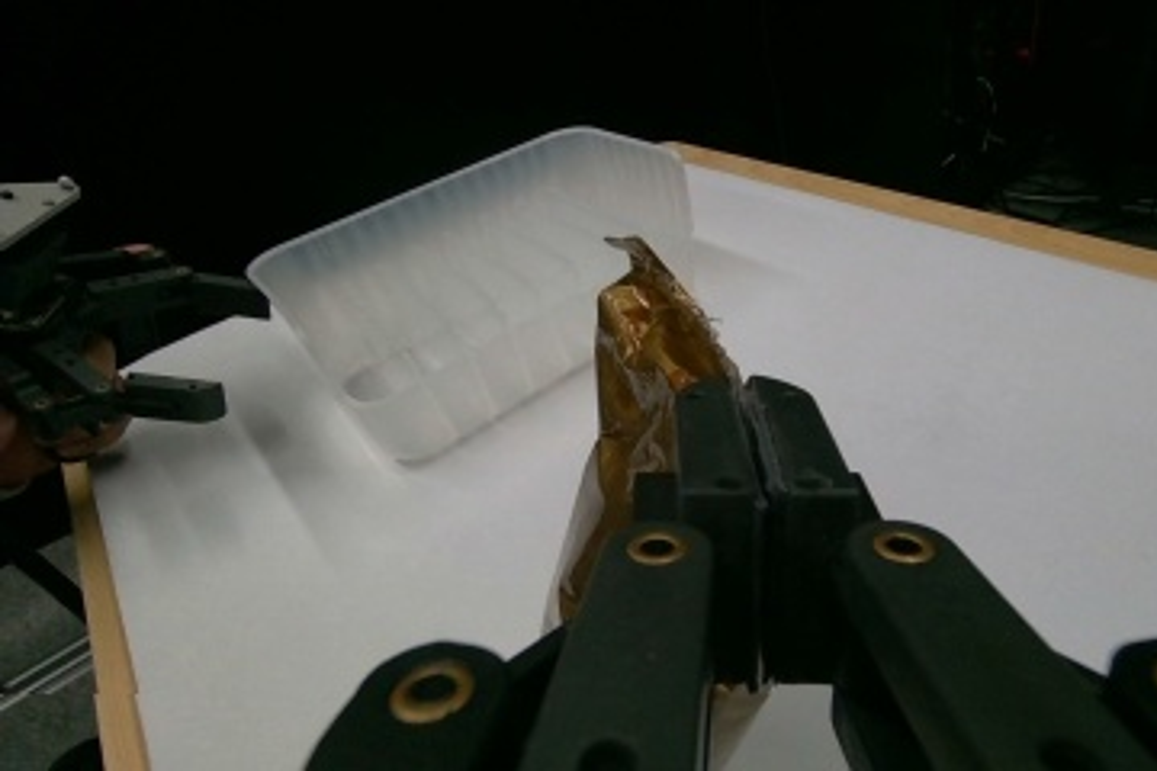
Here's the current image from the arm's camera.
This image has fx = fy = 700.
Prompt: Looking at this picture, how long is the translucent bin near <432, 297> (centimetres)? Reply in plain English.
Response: Somewhere around 25.0 cm.

